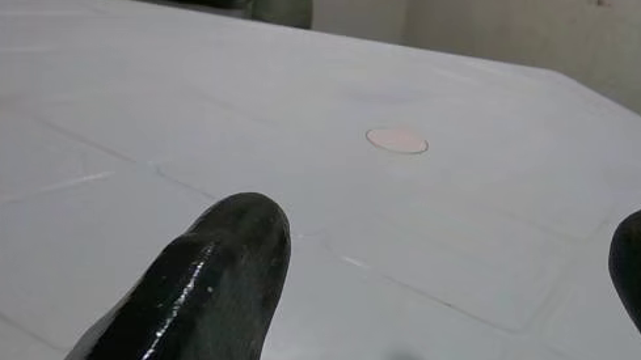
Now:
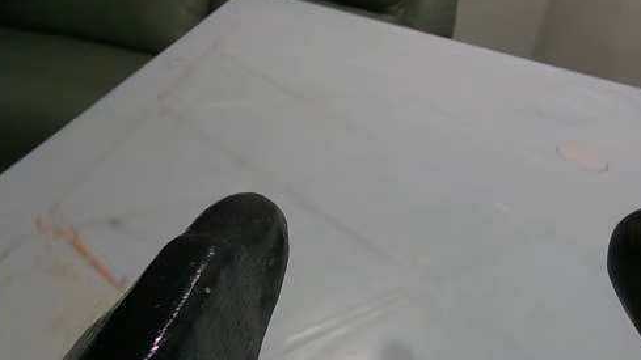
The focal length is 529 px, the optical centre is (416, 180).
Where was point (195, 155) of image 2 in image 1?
out of view
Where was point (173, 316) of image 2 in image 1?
on the gripper
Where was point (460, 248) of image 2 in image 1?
hidden
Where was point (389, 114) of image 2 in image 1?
[155, 115]
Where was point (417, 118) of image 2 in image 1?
[194, 116]
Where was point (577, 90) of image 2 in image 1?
[417, 68]
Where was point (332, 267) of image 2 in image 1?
out of view
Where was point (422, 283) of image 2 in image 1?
hidden
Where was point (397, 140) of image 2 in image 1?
[152, 146]
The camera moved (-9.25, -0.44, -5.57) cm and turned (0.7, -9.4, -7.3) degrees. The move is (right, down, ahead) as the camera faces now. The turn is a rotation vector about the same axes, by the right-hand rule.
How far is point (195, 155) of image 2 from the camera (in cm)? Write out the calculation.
Same point in image 1: out of view, so can't triangulate
Depth ≈ 31.3 cm
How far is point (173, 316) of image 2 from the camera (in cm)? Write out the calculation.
Same point in image 1: it moves with the camera, so can't triangulate
Depth ≈ 6.1 cm
